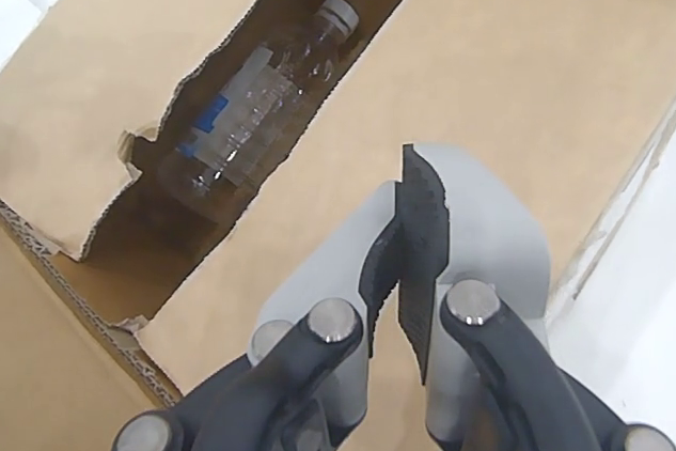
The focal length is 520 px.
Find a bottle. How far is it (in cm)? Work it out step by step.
Pixel: (230, 146)
Endpoints: (184, 204), (351, 7)
Size in pixels = √((351 − 184)² + (204 − 7)²) = 258 px
True size ≈ 18.3 cm
Depth = focal length × true size ÷ size in pixels = 520 × 18.3 ÷ 258 = 36.9 cm
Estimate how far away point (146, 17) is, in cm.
26.3
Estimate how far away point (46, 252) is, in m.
0.234
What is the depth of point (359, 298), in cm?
9.2
